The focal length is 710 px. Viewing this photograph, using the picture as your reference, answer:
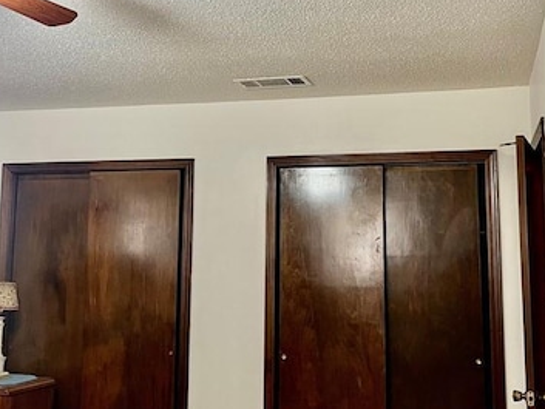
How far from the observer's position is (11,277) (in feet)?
15.4

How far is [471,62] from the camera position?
11.3 ft

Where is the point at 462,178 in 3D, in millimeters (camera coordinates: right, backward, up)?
(1075, -3986, 150)

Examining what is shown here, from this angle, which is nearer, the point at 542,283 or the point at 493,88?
the point at 542,283

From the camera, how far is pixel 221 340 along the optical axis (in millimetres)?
4255

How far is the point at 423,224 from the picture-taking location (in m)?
4.00

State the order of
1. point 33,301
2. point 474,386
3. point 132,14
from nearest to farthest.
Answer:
point 132,14 < point 474,386 < point 33,301

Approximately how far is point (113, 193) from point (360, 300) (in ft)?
5.49

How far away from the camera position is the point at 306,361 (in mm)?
4113

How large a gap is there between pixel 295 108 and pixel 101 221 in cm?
140

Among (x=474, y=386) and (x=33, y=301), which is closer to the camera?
(x=474, y=386)

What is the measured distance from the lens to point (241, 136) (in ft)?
14.3

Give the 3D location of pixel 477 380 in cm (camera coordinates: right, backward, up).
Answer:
(111, -388, -95)

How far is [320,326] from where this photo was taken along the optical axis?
13.5 feet

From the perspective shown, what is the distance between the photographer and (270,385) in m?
4.14

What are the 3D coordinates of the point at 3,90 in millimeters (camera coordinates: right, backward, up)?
(-1569, -4170, 671)

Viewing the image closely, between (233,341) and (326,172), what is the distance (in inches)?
44.7

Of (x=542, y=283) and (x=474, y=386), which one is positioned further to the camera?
(x=474, y=386)

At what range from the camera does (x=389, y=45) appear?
3208mm

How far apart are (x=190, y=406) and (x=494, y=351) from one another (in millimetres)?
1771

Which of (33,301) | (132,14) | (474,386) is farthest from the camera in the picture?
(33,301)

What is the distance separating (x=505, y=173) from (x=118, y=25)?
223 centimetres

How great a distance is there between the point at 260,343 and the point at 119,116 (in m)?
1.69
